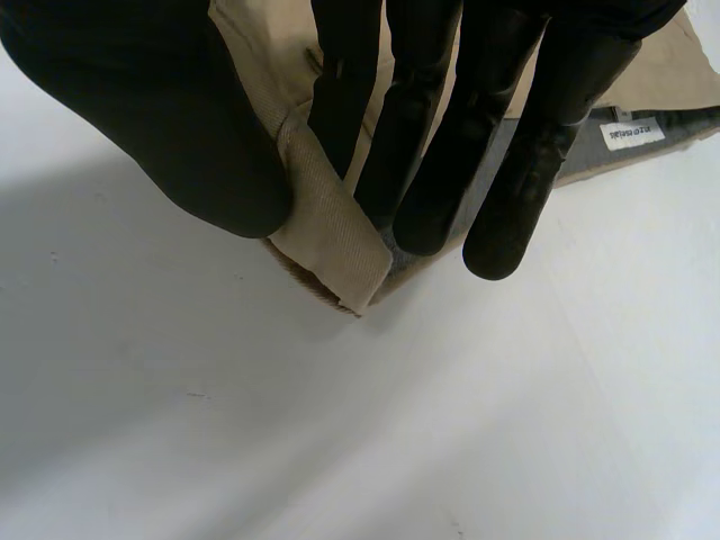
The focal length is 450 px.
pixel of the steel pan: not visible
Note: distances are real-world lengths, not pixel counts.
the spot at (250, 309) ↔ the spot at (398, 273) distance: 0.06 m
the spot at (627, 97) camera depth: 0.27 m
